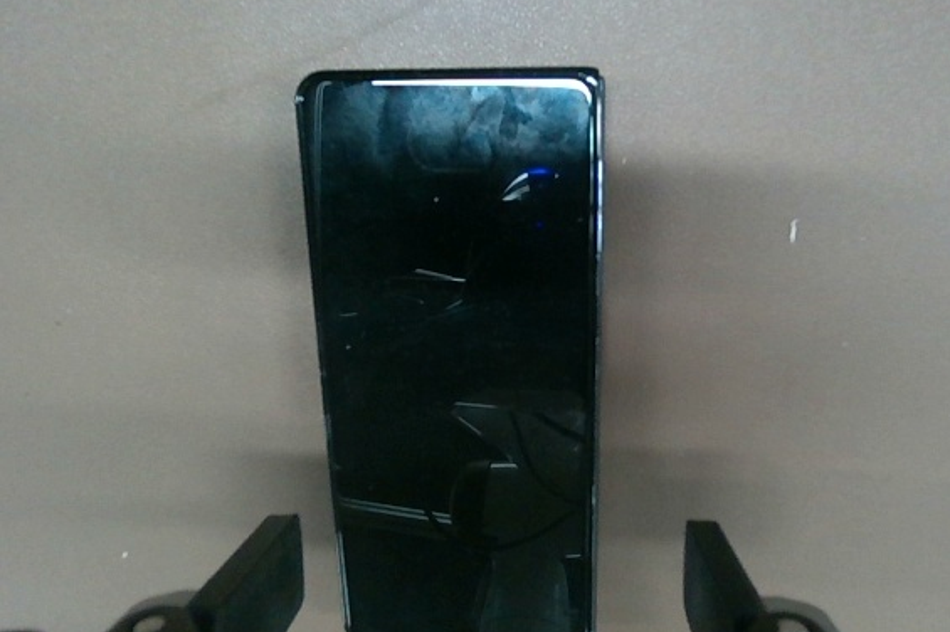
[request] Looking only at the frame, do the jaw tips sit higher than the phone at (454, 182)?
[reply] No.
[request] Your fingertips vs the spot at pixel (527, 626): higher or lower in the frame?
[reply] The fingertips are higher in the frame.
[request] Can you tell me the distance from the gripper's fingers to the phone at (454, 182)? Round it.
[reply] The fingertips are 9 cm from the phone at (454, 182).
